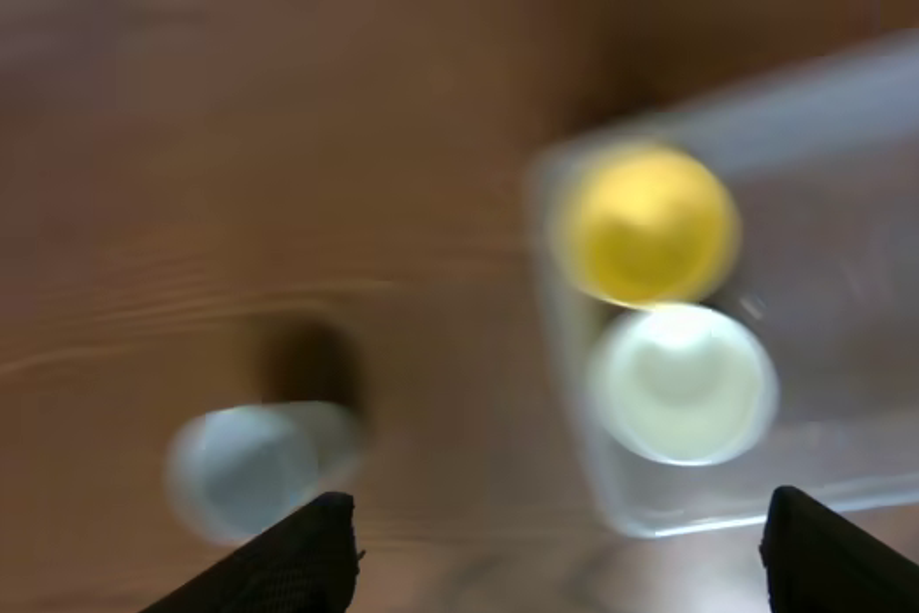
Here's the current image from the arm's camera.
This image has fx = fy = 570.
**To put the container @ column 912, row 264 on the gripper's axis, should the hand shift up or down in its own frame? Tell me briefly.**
It's down in the gripper's frame.

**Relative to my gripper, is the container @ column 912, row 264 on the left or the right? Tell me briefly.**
Right, that's it.

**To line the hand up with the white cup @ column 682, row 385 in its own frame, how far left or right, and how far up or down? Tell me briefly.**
The gripper should go 6.6 centimetres right and 7.9 centimetres down.

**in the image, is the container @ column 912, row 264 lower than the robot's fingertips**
No.

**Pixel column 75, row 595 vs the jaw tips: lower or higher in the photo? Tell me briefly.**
Pixel column 75, row 595 is lower in the photo.

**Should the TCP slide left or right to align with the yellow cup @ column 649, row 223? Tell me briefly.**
For the yellow cup @ column 649, row 223, it's right.

